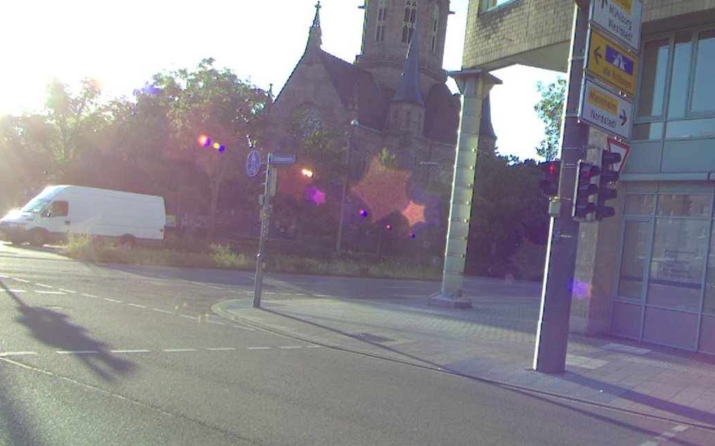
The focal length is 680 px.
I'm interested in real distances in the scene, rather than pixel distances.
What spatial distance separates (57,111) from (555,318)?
79799mm

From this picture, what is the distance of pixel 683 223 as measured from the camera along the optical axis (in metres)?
13.9

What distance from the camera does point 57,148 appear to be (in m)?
85.6

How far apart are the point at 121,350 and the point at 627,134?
26.3 ft

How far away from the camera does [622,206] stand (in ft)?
49.9

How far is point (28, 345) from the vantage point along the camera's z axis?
336 inches

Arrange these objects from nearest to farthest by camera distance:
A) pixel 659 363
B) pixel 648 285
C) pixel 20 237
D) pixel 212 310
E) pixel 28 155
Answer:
pixel 659 363 → pixel 648 285 → pixel 212 310 → pixel 20 237 → pixel 28 155

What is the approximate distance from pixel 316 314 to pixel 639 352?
7.19 m

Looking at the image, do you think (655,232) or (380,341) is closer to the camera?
(380,341)

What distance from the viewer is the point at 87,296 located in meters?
14.9

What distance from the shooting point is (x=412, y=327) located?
14.4 meters

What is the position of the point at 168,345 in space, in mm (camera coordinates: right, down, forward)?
(-2518, 1617, 9721)

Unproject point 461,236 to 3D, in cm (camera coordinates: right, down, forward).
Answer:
(308, 38, 1996)

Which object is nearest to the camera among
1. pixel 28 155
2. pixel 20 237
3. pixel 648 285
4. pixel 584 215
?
pixel 584 215

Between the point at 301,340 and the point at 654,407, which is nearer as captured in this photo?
the point at 654,407

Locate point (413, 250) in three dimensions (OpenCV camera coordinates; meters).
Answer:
(6.32, 2.87, 74.98)

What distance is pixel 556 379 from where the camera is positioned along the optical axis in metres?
9.90

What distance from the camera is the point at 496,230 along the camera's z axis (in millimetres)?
68501

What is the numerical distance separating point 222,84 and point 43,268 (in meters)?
27.6

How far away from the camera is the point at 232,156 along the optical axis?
49.6m

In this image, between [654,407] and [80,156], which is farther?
[80,156]

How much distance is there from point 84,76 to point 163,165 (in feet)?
105

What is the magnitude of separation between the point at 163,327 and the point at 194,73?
38.5 meters
